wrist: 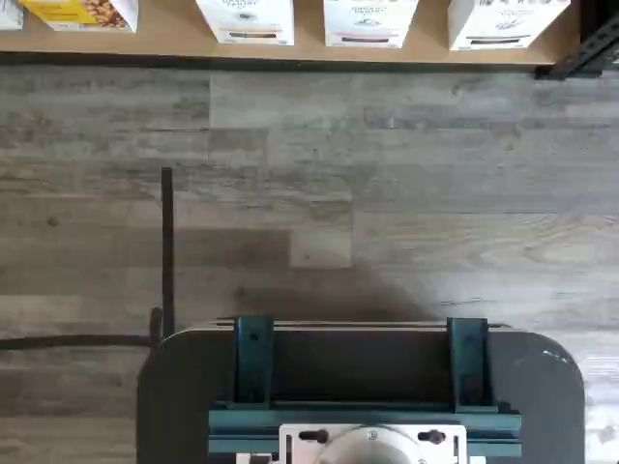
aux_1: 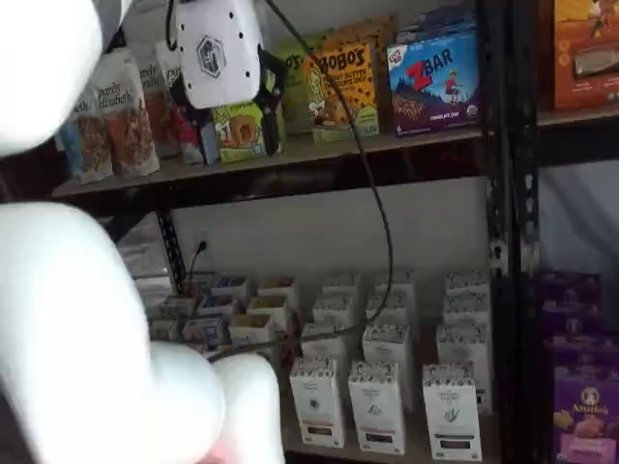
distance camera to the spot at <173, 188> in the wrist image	100 cm.
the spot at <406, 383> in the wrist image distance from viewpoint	63 cm.
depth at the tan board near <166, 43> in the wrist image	94 cm.
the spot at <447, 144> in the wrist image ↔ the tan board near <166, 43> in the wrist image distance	49 cm.
